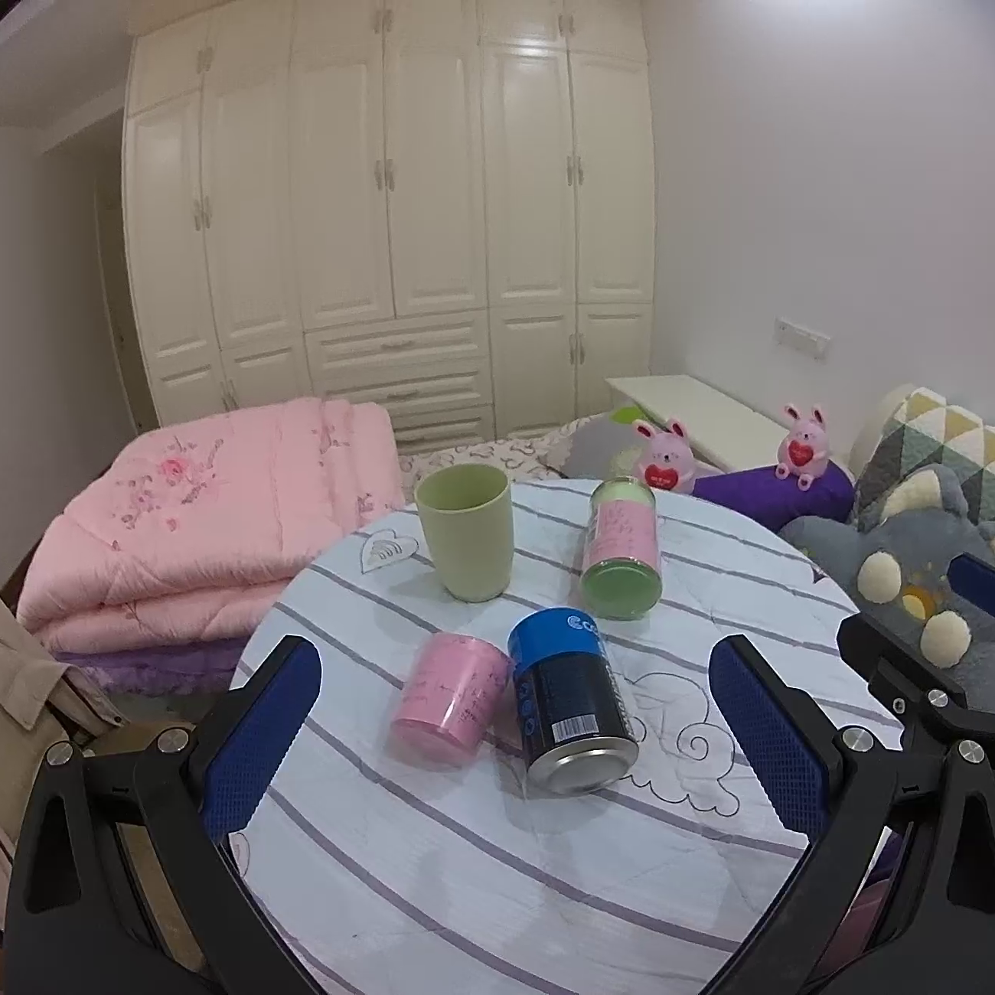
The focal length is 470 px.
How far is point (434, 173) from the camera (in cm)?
153.1
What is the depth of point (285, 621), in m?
0.376
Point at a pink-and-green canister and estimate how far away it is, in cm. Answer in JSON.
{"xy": [620, 548], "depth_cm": 35.8}
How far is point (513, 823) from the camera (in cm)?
22.7
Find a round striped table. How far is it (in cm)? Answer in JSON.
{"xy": [523, 858], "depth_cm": 20.8}
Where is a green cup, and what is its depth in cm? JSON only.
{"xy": [465, 533], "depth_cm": 35.6}
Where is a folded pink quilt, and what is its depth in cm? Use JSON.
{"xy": [216, 513], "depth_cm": 83.5}
